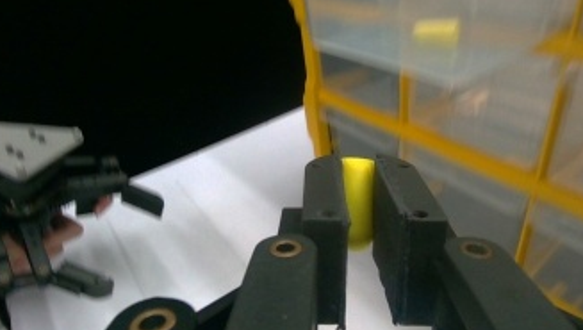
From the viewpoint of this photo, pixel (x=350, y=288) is 0.35 meters away.
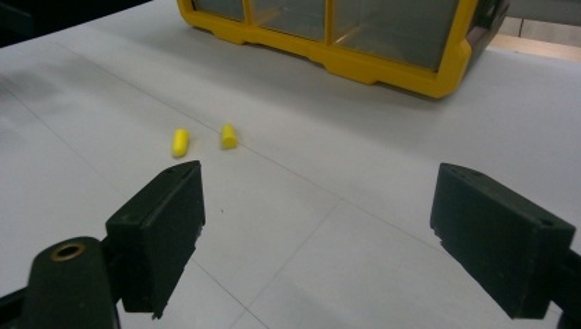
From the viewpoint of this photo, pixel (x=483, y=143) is 0.24 meters away.
